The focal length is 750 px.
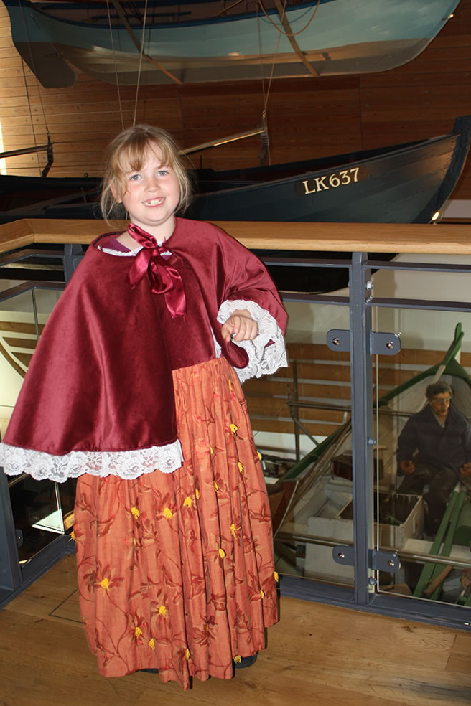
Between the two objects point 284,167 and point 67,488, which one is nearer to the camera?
point 67,488

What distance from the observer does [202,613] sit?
1422mm

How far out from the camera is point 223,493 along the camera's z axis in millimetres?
1422

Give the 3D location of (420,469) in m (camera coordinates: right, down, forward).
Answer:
(0.42, 0.26, 1.70)

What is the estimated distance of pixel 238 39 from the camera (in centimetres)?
588

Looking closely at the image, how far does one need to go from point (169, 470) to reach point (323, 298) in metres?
0.53

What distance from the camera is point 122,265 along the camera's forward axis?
1304 millimetres

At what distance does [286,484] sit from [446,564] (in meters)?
0.41

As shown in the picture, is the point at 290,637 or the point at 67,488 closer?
the point at 290,637

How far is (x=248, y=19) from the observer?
5.73 metres

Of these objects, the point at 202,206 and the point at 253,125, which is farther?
the point at 253,125

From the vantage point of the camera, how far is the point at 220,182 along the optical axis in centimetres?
527

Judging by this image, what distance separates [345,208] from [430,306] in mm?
3351

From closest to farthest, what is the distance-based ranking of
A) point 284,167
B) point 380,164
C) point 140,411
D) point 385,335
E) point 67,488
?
point 140,411
point 385,335
point 67,488
point 380,164
point 284,167

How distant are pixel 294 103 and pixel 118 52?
63.2 inches

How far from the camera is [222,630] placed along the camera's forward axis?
1444 millimetres

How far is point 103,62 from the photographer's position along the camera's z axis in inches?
256

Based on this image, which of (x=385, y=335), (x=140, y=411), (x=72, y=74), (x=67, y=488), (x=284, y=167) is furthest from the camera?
(x=72, y=74)

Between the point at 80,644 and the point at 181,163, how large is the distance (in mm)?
1047

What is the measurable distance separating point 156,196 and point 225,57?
520 centimetres

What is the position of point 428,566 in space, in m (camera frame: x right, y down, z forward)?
(0.43, 0.48, 1.68)

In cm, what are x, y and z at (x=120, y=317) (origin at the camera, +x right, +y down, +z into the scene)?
(-20, -6, 128)

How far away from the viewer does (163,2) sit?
601cm
